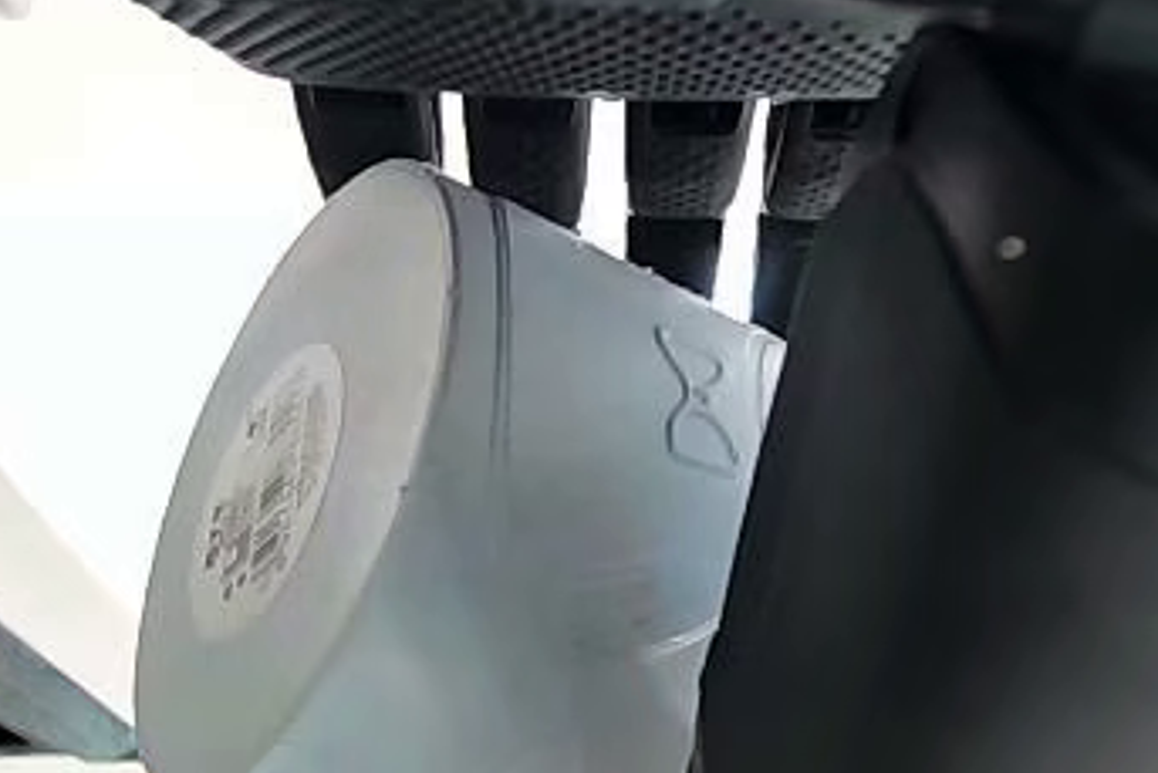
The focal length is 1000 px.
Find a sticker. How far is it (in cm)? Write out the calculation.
Pixel: (275, 470)
Opposite edges: (213, 635), (322, 345)
Span in pixels = √((322 − 213)² + (635 − 345)²) = 310 px
True span ≈ 3.1 cm
Depth = focal length × true span / span in pixels = 1000 × 3.1 / 310 = 10.0 cm
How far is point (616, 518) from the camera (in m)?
0.090
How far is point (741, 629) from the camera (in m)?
0.065
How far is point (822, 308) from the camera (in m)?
0.058
